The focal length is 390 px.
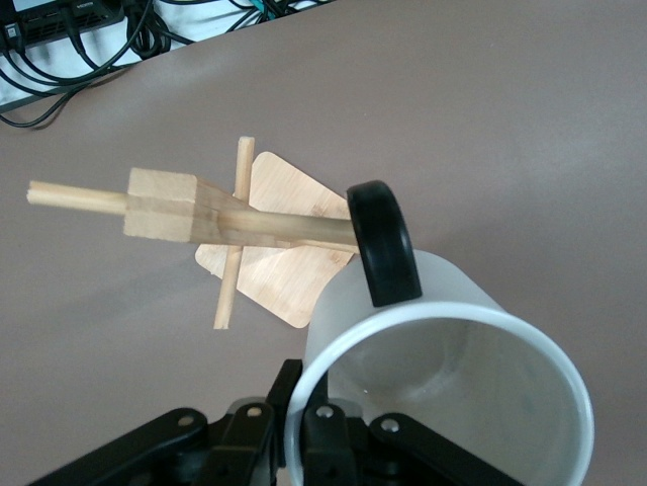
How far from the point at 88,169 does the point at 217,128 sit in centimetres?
17.1

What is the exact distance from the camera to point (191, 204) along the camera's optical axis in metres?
0.140

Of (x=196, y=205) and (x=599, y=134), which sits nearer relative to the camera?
(x=196, y=205)

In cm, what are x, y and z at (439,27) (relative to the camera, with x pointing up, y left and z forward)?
(27.1, -13.9, 48.1)

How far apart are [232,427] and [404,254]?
0.224 ft

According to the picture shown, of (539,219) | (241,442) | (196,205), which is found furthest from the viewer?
(539,219)

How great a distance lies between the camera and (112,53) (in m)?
0.501

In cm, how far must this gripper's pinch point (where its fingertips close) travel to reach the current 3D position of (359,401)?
4.9

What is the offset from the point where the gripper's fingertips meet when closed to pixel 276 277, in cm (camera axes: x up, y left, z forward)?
(2.6, 5.0, 30.3)

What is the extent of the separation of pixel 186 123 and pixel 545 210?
0.453 m

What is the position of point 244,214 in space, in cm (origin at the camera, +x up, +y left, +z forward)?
(1.4, 3.5, 16.8)

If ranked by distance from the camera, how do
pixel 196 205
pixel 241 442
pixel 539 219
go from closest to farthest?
pixel 241 442 < pixel 196 205 < pixel 539 219

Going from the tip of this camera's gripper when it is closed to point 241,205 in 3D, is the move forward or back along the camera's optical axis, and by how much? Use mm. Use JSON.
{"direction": "forward", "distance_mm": 31}

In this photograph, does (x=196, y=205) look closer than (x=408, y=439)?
No

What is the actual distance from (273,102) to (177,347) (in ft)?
1.064

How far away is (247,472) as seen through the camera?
85 millimetres

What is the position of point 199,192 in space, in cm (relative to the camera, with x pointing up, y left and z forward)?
(2.0, 4.7, 14.3)

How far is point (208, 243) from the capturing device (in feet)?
0.535

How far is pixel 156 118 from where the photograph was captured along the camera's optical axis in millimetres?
487

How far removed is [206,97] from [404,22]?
263mm

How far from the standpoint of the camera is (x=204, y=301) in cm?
48.1

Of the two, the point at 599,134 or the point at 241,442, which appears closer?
the point at 241,442

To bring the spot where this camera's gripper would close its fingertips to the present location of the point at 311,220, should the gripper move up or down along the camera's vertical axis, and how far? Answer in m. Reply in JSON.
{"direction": "up", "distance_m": 0.073}

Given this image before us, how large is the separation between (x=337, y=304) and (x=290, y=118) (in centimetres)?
38.5

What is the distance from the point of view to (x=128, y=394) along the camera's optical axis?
48.0cm

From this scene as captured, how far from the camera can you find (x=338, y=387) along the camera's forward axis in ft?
0.653

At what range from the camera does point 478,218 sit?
0.474 metres
